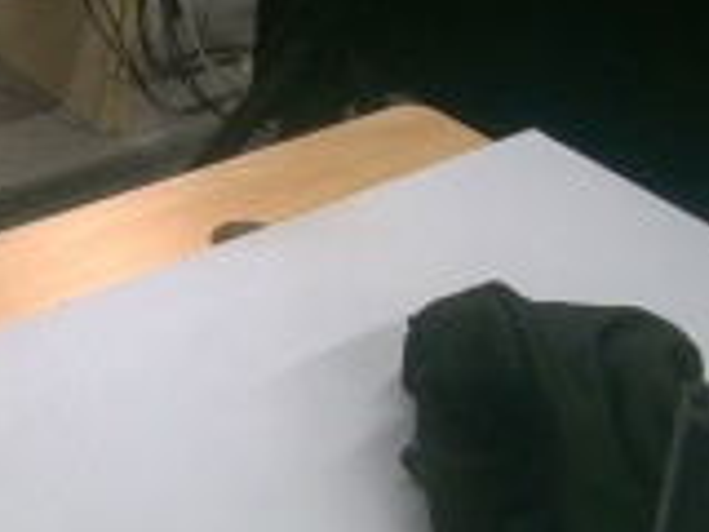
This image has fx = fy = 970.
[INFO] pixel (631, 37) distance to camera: 1329 millimeters
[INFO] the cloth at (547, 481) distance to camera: 336 millimeters
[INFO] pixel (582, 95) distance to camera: 1412 millimeters
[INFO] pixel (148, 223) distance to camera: 588 millimeters
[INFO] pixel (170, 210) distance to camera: 605 millimeters
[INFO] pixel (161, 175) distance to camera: 1761 millimeters
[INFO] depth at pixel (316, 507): 410 millimeters
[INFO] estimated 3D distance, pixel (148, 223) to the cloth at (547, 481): 330 millimeters
